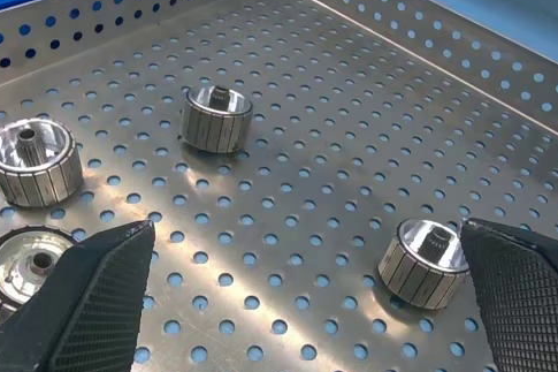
Would a 2 centimeters slot accommodate the roller at (422, 260) widthwise?
A: Yes
B: No
-> B
